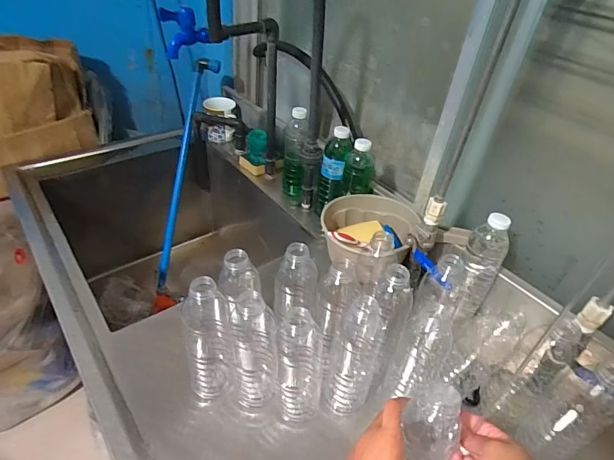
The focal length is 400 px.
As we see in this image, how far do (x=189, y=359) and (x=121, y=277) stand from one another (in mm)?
731

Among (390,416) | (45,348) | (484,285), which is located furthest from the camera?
(45,348)

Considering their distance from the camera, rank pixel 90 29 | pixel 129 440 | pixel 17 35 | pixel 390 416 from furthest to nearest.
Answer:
pixel 90 29, pixel 17 35, pixel 129 440, pixel 390 416

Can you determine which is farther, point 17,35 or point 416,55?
point 17,35

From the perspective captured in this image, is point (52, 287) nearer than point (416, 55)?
Yes

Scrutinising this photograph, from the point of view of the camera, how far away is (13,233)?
100.3cm

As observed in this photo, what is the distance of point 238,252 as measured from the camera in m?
0.511

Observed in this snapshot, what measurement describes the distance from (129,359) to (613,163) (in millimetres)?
883

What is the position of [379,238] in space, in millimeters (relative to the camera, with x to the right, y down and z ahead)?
(101, 12, 561)

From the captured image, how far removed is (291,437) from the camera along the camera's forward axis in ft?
1.807

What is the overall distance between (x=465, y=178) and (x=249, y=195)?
544 mm

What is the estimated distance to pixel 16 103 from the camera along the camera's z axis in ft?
3.002

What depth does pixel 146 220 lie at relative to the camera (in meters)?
1.152

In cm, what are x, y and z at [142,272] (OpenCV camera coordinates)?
(-50.8, 13.1, 123.6)

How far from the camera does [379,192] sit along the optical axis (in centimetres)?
83.6

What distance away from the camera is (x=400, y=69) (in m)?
0.867

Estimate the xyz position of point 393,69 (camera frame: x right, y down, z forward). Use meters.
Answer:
(0.190, -0.352, 0.879)

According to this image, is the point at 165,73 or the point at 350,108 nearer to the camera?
the point at 350,108

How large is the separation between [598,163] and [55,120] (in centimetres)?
119.7

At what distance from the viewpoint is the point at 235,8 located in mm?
1141

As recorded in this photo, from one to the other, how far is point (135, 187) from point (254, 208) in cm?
34.3

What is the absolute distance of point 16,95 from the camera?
2.967ft

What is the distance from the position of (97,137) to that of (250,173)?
1.549 feet
